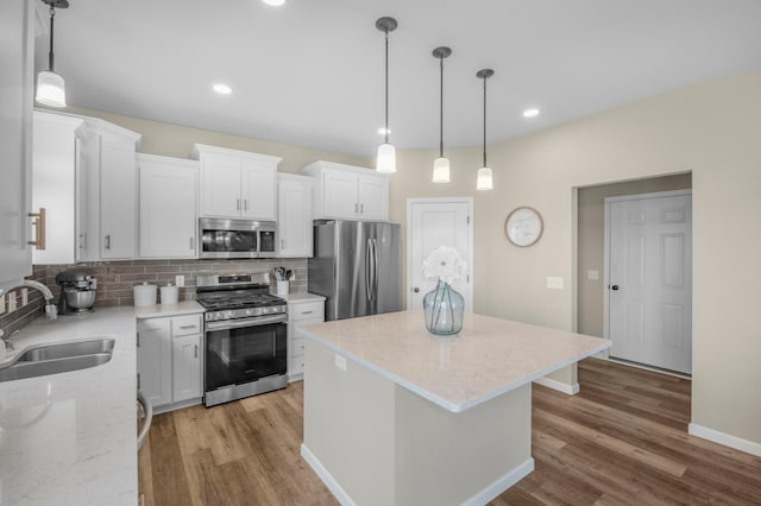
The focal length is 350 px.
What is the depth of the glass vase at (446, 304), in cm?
210.2
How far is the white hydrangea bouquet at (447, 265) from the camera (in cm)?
206.4
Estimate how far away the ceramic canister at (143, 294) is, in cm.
320.1
